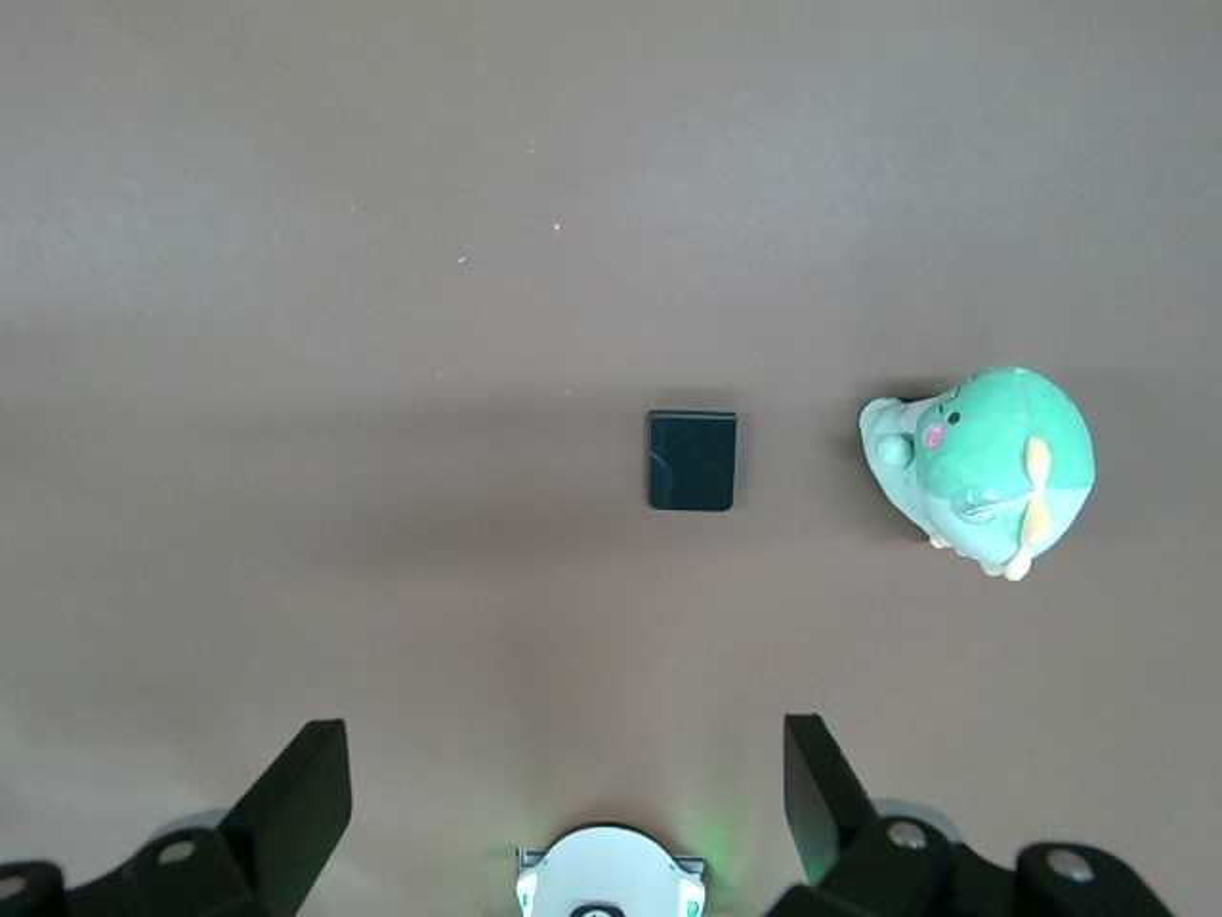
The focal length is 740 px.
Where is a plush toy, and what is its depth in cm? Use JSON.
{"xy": [986, 463], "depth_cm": 43.7}
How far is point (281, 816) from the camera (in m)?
0.119
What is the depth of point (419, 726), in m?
0.717
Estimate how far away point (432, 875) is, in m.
0.761
